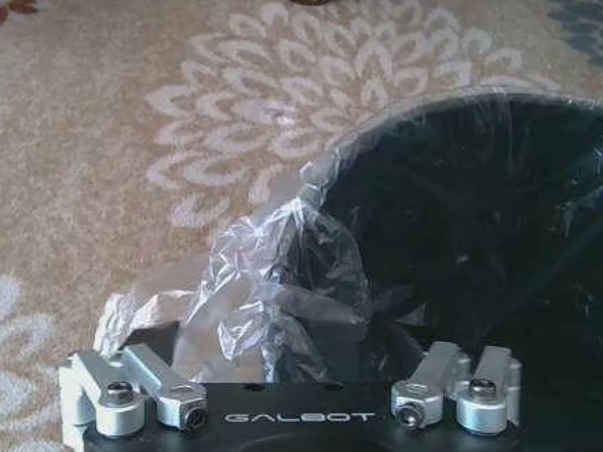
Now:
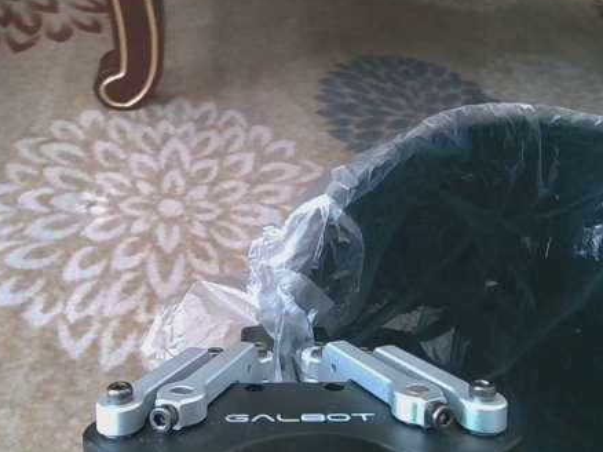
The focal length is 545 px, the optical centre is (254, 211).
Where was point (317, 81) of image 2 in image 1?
out of view
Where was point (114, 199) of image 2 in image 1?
[305, 109]
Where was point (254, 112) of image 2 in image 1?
[468, 12]
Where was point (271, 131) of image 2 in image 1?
[491, 36]
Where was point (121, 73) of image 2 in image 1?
out of view
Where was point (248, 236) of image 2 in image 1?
hidden
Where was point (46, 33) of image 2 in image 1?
out of view
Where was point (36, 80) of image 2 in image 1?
out of view
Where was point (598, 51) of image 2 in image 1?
out of view
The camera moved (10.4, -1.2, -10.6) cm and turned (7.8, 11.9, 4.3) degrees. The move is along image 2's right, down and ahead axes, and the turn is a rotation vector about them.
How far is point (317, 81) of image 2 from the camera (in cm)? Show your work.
In image 1: out of view, so can't triangulate
Depth by eye ≈ 93.1 cm
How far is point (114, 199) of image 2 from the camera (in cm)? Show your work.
In image 1: (305, 109)
Lens distortion: small
Without the rotation = (305, 109) rotated by (-7.8, -11.9, -4.3) degrees = (186, 185)
Shift in x = 186 - 114 = 72 px
Pixels from centre = 186 - 254 = -68 px
Depth = (focal length × move right - pixels from centre × move ahead) / shift = (545 × 10.4 - (-68) × (-10.6)) / 72 = (5668 - 720.8) / 72 = 4947.2 / 72 = 68.7 cm
